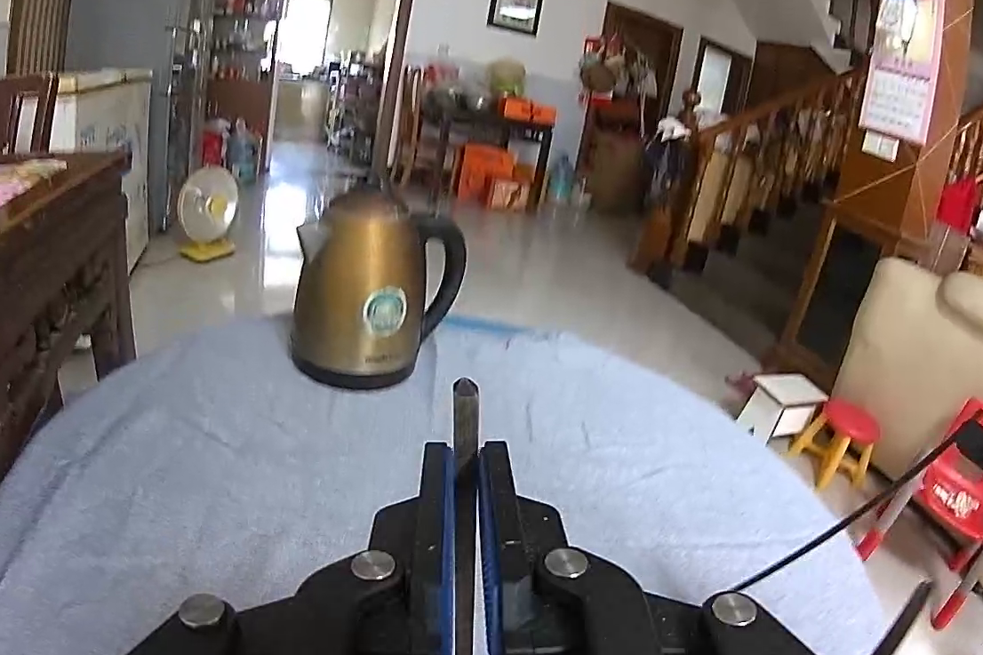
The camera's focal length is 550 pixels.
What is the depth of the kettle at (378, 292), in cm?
60.9
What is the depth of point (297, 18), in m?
4.01
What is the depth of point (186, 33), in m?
2.46
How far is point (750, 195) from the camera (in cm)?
319.5
